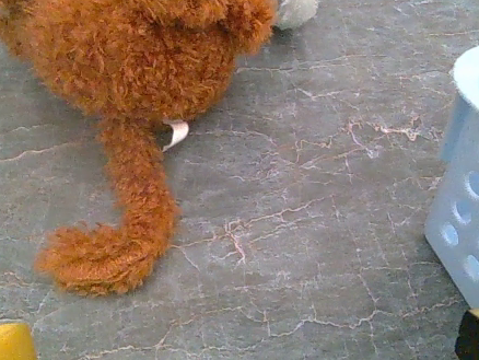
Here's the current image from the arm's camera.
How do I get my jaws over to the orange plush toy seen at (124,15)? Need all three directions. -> 4.9 centimeters left; 5.4 centimeters up; 11.4 centimeters forward.
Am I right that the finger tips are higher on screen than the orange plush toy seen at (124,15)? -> No.
